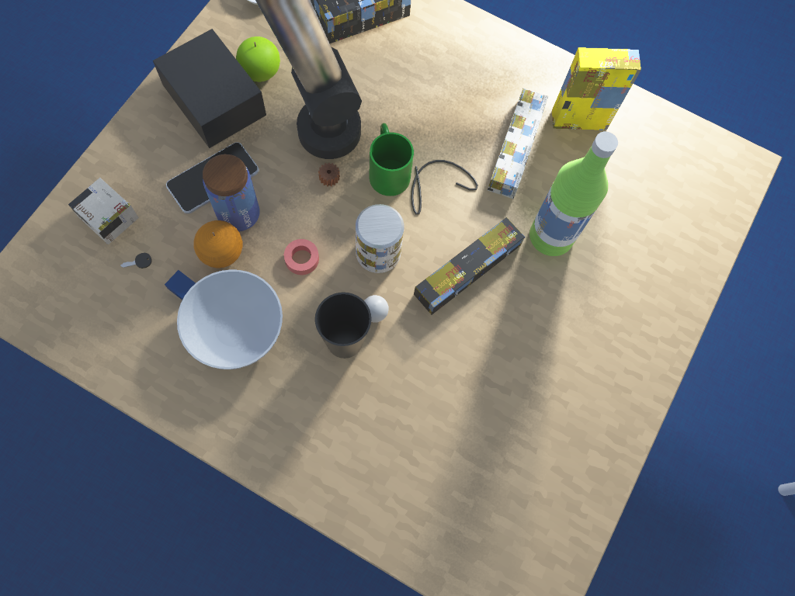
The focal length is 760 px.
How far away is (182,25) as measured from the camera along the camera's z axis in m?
2.291

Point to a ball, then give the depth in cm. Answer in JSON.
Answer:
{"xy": [377, 307], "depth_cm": 117.2}

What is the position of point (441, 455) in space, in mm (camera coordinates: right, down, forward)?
(66, 239, 1143)

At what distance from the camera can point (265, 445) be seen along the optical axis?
1136 millimetres

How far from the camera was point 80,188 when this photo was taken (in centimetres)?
126.1

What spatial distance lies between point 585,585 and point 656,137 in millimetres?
769

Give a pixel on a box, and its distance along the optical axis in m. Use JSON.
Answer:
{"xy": [468, 265], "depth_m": 1.207}

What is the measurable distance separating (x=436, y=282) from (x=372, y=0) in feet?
1.740

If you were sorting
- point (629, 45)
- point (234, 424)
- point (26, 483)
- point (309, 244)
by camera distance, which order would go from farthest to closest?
1. point (629, 45)
2. point (26, 483)
3. point (309, 244)
4. point (234, 424)

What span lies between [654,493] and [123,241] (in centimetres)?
140.0

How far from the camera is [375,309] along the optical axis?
117.1 centimetres

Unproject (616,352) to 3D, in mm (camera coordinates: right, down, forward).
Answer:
(351, 88, 1210)

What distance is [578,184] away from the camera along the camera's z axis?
1.062m

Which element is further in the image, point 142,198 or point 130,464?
point 130,464

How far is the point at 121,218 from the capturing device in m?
1.208

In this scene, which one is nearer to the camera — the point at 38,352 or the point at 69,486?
the point at 38,352

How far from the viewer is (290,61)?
107.8 centimetres

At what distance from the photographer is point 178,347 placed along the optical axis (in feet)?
3.871

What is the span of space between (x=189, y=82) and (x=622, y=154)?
2.470ft
